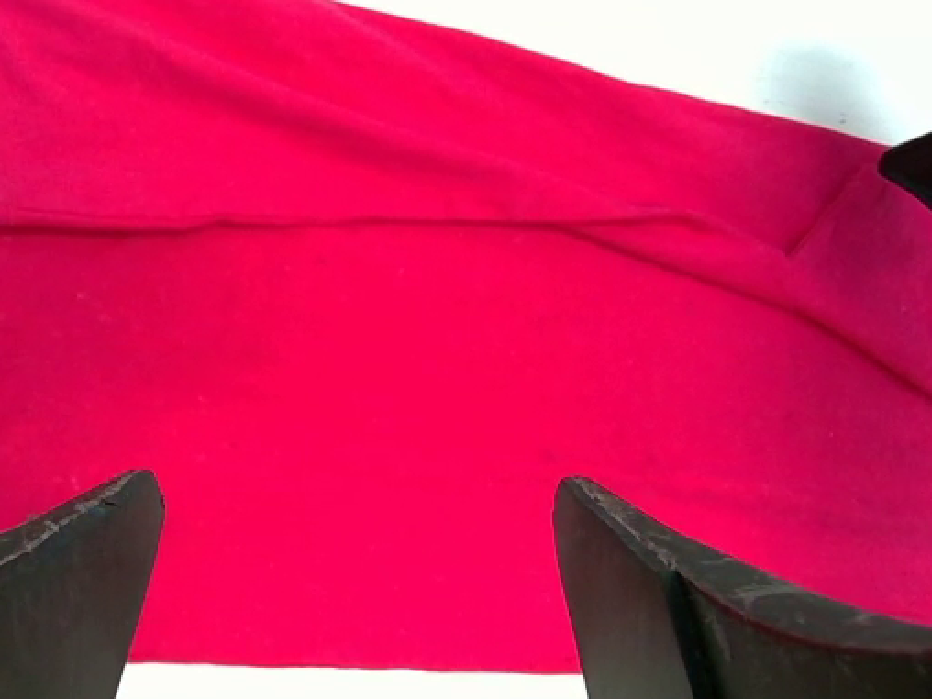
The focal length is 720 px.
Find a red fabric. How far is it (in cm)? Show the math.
Pixel: (362, 274)
Opposite edges: (402, 665), (485, 41)
Size in pixels = √((485 - 402)² + (665 - 41)²) = 629 px
True size ≈ 31.1 cm
Depth = focal length · true size / size in pixels = 720 · 31.1 / 629 = 35.6 cm
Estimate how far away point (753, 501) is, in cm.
40.6
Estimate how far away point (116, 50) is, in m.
0.305
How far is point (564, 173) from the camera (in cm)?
37.0
